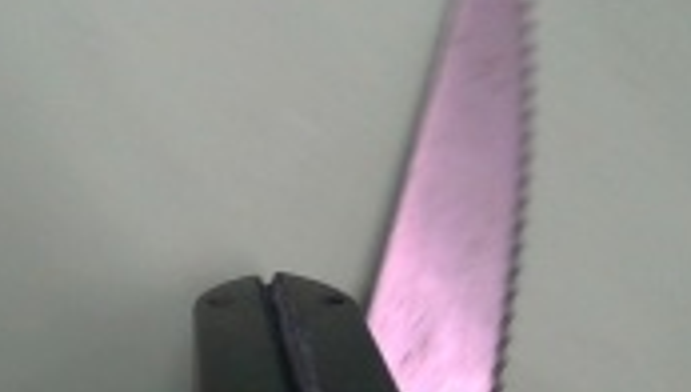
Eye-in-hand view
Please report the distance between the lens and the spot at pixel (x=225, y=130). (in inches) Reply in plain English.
Measured from the camera, the spot at pixel (x=225, y=130) is 4.6 inches away.
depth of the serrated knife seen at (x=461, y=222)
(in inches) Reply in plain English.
By my estimate, the serrated knife seen at (x=461, y=222) is 4.6 inches from the camera.
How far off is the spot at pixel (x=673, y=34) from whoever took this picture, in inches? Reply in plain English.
The spot at pixel (x=673, y=34) sits 5.0 inches from the camera.
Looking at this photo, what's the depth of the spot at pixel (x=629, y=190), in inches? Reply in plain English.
Seen from the camera, the spot at pixel (x=629, y=190) lies at a depth of 4.8 inches.
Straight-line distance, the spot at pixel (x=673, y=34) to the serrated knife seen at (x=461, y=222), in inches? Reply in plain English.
Taking depth into account, the spot at pixel (x=673, y=34) and the serrated knife seen at (x=461, y=222) are 1.5 inches apart.
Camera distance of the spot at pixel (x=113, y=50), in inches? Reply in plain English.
The camera is separated from the spot at pixel (x=113, y=50) by 4.6 inches.
